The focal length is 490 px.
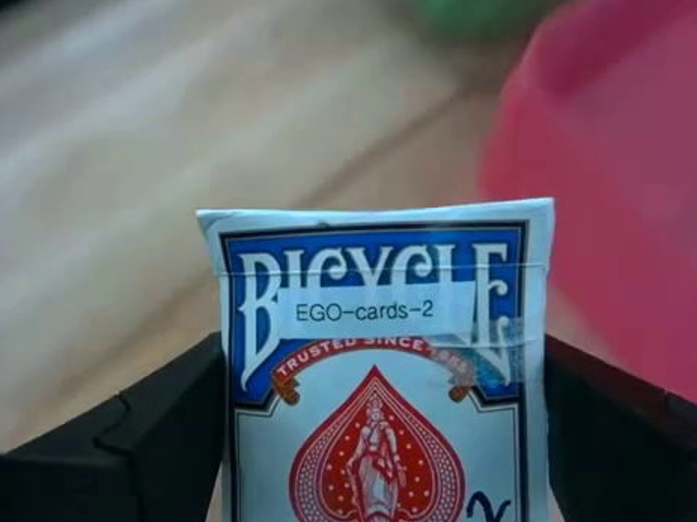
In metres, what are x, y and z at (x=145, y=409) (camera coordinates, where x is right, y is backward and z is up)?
(-0.029, -0.068, -0.021)

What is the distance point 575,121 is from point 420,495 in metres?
0.168

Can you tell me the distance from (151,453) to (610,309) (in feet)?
0.549

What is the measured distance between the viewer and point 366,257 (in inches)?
3.44

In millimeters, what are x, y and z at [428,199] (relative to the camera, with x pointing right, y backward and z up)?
(30, -185, 23)

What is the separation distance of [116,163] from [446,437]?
0.505ft

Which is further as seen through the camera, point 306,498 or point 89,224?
point 89,224

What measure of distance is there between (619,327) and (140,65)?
0.675 ft

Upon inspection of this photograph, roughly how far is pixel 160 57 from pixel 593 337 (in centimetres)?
19.6

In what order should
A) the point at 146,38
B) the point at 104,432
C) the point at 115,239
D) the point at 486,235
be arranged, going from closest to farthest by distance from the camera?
1. the point at 104,432
2. the point at 486,235
3. the point at 115,239
4. the point at 146,38

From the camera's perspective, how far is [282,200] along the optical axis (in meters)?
0.180

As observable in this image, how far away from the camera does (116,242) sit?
0.171m

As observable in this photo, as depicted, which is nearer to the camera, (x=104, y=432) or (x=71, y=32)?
(x=104, y=432)

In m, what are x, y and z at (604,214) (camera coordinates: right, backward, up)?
(0.097, -0.188, 0.018)

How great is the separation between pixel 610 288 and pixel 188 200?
0.158 meters

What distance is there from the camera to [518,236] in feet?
0.281

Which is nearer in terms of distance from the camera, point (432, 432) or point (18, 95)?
point (432, 432)

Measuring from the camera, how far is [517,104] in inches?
7.01

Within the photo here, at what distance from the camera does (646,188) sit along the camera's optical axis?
192mm

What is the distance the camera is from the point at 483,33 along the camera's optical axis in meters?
0.204

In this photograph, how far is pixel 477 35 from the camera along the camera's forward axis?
8.02 inches

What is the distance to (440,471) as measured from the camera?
8.6 centimetres

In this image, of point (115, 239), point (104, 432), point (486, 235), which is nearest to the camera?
point (104, 432)
